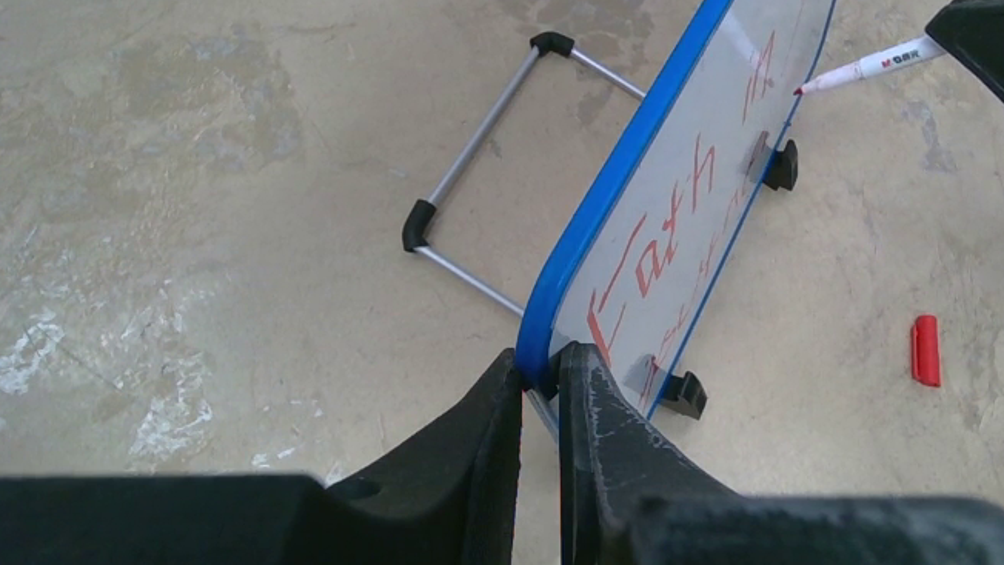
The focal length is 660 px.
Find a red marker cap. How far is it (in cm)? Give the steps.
Pixel: (926, 350)
Edge pixels: (925, 314), (925, 385)
Size in pixels = 385 - 314 = 71 px
Real size ≈ 4.2 cm
Distance = focal length · real size / size in pixels = 660 · 4.2 / 71 = 39.0 cm
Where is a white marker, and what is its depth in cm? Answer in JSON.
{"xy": [878, 62], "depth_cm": 27.7}
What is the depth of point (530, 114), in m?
0.37
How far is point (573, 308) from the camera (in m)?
0.14
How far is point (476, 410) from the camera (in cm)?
9.7
